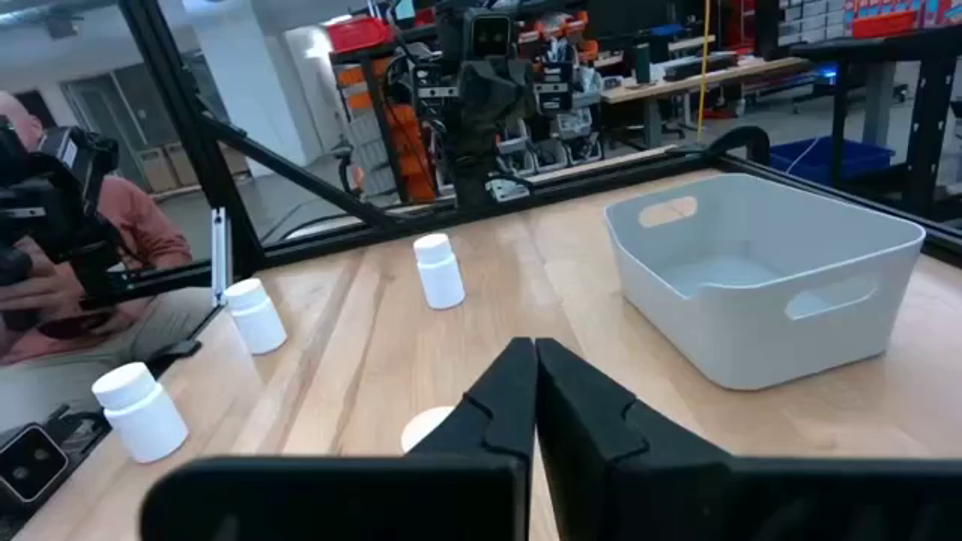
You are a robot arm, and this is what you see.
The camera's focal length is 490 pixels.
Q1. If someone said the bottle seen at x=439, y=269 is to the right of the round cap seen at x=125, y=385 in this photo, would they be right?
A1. Yes.

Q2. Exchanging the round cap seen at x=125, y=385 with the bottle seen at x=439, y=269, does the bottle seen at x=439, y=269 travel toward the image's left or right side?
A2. Left.

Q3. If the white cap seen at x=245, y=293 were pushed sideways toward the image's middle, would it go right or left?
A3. Right.

